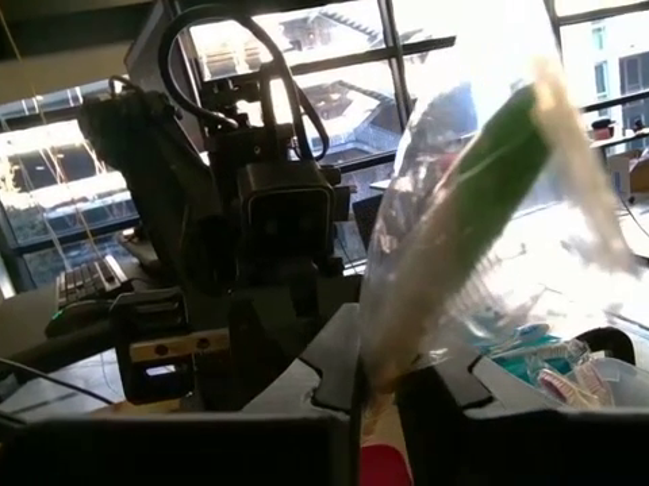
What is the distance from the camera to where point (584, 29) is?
3.869 m

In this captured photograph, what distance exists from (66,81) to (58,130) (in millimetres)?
336

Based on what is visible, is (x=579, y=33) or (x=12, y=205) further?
(x=579, y=33)

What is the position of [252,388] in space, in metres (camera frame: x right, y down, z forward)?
(-0.034, 0.069, 0.210)

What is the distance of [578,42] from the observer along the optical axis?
387.3 cm

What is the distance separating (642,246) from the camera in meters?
2.747

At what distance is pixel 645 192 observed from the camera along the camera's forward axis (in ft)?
11.984

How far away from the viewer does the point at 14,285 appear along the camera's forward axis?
10.239 ft

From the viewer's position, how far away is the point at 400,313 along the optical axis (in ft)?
0.244

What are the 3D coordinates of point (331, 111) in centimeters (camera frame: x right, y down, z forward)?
(6.2, -105.1, 349.6)

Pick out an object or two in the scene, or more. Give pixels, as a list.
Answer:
- green handle (494, 150)

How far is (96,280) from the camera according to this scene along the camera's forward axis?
103.6 cm

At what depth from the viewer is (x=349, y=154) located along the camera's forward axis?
3572mm

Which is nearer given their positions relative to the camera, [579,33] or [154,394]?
[154,394]

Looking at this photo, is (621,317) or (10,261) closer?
(621,317)

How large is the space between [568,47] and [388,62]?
1759 mm

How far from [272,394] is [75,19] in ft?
11.800

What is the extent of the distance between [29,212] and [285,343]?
3572 mm
